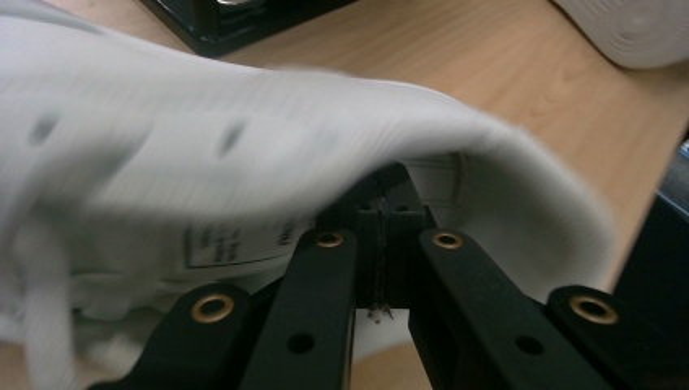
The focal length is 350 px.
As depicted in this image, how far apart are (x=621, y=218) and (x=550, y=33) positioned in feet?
0.696

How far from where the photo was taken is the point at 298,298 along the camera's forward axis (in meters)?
0.061

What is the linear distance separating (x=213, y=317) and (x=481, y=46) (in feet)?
1.073

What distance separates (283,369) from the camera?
4.8 cm

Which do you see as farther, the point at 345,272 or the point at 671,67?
the point at 671,67

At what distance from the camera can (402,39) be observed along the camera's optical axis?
291 millimetres

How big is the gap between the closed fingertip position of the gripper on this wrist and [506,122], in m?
0.194

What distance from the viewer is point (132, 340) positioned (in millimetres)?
125

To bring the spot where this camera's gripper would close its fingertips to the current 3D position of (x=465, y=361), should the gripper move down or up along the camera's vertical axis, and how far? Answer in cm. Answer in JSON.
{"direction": "down", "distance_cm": 2.5}

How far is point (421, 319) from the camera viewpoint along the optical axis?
8.1 centimetres

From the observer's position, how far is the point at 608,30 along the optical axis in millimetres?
336

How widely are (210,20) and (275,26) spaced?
51 mm

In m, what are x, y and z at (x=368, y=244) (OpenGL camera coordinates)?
(0.006, -0.012, -0.088)

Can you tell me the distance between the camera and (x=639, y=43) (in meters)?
0.318

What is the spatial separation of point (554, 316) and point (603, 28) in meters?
0.396

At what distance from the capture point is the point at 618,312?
0.060 meters

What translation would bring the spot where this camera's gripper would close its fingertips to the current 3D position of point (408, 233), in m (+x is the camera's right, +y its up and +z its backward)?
(0.006, -0.007, 0.025)

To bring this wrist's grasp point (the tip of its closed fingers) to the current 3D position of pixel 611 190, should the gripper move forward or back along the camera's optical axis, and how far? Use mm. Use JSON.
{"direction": "forward", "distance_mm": 135}

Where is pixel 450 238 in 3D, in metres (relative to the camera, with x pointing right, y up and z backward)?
(0.024, -0.010, -0.080)

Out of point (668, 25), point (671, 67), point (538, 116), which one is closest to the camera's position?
point (538, 116)

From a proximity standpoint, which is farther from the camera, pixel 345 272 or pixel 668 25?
pixel 668 25

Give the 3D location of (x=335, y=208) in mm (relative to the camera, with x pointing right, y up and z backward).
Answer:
(-2, -4, -93)

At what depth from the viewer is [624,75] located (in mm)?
335

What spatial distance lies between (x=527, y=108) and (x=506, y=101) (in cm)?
1.8

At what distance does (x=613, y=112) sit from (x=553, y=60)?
0.228 ft

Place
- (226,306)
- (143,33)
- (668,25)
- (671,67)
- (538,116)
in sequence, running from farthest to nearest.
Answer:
(671,67) → (668,25) → (538,116) → (143,33) → (226,306)

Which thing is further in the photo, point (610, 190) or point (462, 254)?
point (610, 190)
